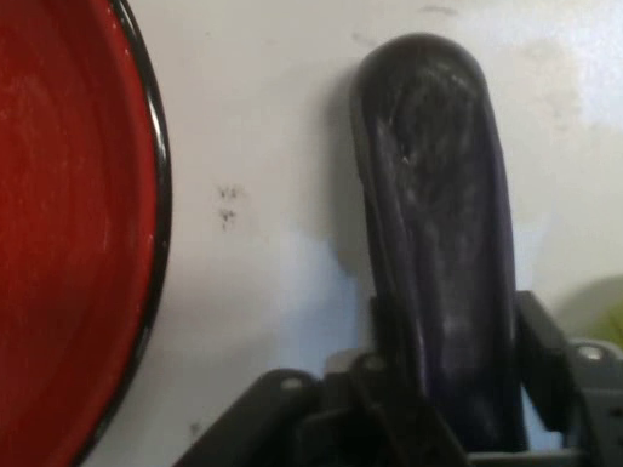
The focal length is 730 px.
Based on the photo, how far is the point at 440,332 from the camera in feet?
0.52

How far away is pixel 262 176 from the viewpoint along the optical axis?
0.24m

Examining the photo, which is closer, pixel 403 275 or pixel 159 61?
pixel 403 275

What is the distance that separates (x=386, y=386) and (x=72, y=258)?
0.14 meters

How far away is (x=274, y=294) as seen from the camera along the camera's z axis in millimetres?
240

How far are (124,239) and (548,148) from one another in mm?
136

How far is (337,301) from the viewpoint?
0.24 m

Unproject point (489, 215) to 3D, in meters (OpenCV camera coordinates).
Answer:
(0.040, -0.004, 0.166)

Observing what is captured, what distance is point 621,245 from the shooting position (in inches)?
9.33

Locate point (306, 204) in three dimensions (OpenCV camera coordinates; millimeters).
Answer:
(-2, -9, 237)

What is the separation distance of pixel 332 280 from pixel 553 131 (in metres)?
0.09

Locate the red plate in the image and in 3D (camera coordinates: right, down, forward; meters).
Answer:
(29, 214), at (-0.089, -0.006, 0.235)

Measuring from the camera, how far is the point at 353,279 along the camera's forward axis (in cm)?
23.9

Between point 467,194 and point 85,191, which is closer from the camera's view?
point 467,194

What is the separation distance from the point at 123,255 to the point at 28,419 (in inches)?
2.48

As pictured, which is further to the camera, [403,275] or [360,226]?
[360,226]

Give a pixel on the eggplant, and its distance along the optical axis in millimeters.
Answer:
[440,250], 164 millimeters

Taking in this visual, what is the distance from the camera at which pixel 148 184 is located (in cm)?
20.4

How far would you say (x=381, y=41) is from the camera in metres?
0.23
